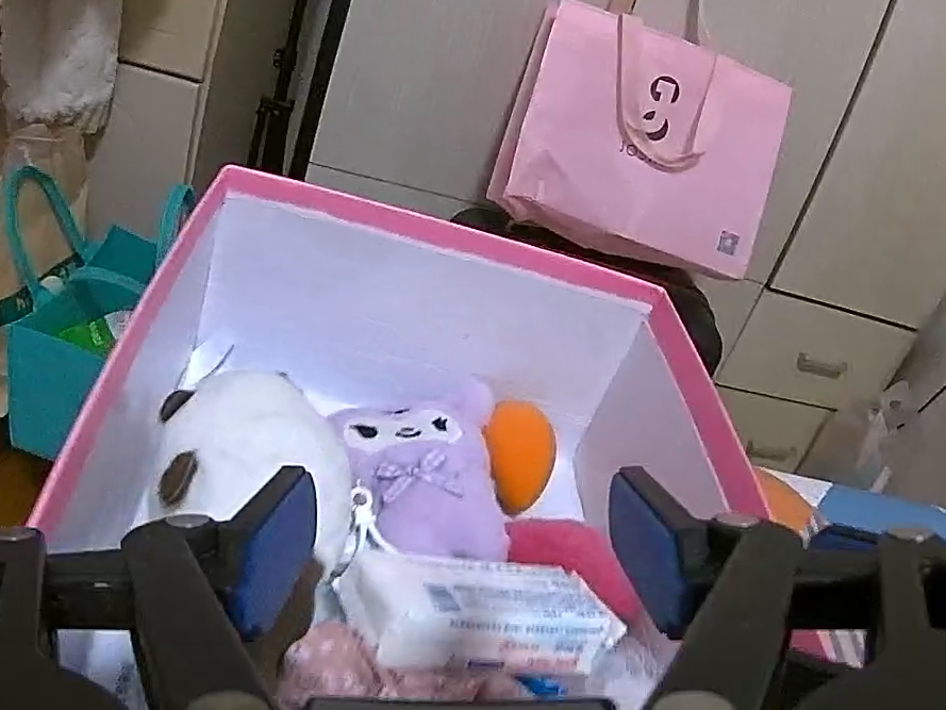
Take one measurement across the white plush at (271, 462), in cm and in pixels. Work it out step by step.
Actual size ≈ 6.6 cm
Edge pixels: (160, 428), (351, 487)
Apparent size = √((351 − 160)² + (487 − 428)²) = 200 px
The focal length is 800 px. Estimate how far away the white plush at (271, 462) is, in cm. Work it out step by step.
Depth = focal length × actual size / apparent size = 800 × 6.6 / 200 = 26.4 cm
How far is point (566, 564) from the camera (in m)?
0.288
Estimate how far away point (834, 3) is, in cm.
91.3
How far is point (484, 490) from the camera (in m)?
0.303
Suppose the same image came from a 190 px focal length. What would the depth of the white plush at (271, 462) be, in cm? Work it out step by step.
Depth = focal length × actual size / apparent size = 190 × 6.6 / 200 = 6.3 cm
